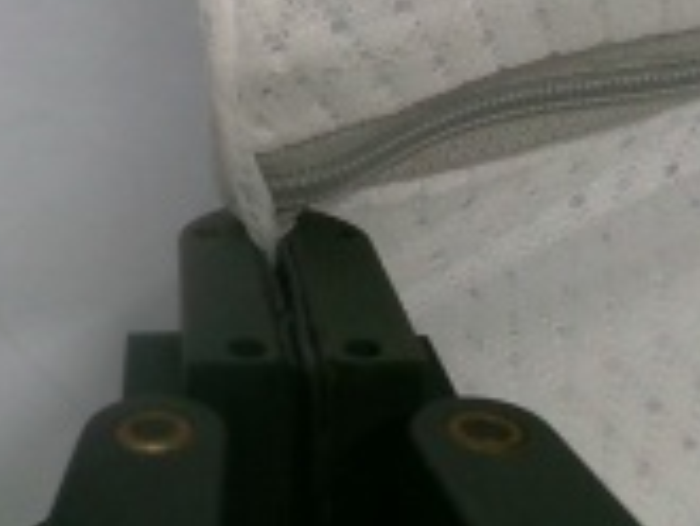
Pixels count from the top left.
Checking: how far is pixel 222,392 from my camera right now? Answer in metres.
0.077

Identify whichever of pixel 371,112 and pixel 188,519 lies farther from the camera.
pixel 371,112

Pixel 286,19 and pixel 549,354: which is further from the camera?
pixel 549,354

